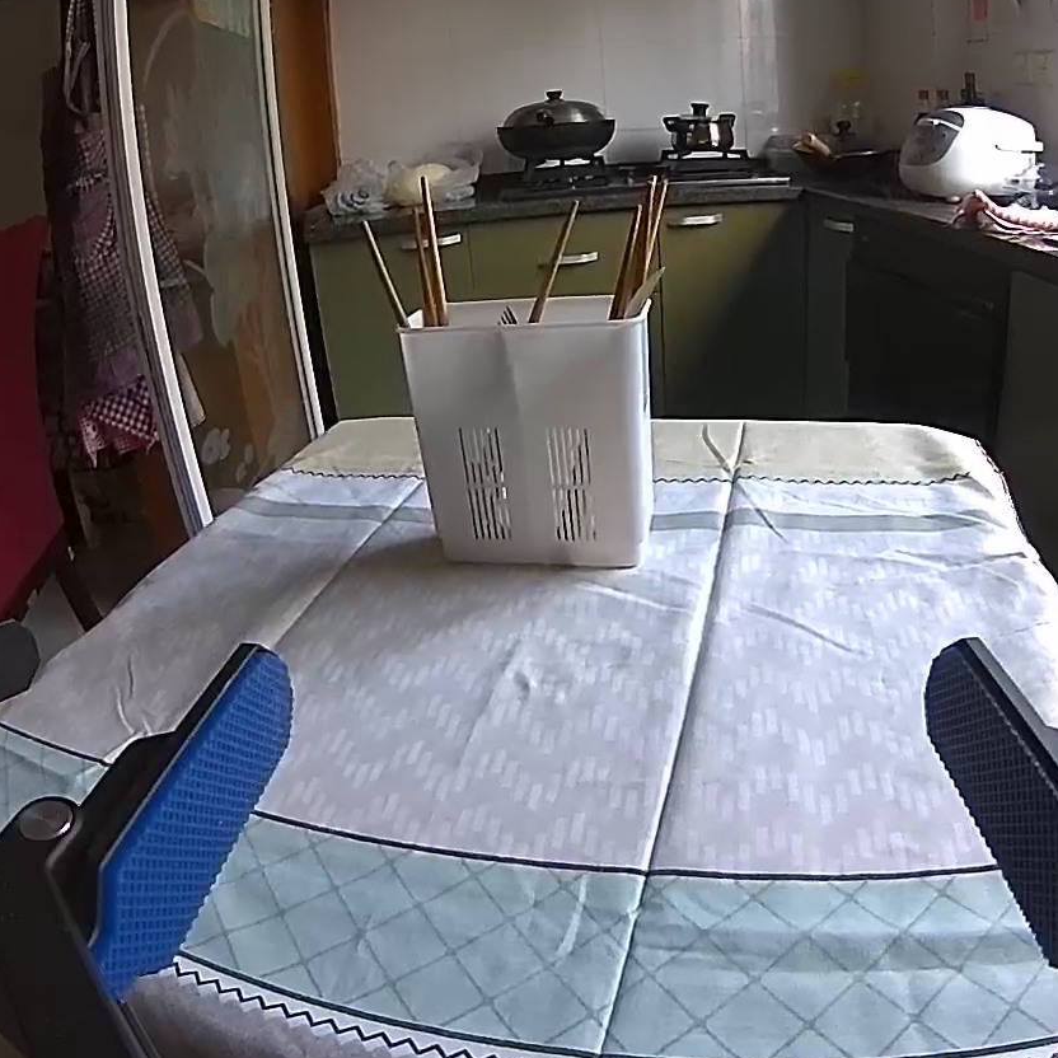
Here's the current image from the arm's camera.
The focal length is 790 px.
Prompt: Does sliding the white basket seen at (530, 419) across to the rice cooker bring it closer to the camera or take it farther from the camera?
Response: Farther.

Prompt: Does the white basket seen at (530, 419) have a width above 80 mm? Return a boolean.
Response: True

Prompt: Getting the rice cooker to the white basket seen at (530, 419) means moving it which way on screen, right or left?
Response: Left.

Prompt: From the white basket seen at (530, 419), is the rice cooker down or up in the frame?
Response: Up.

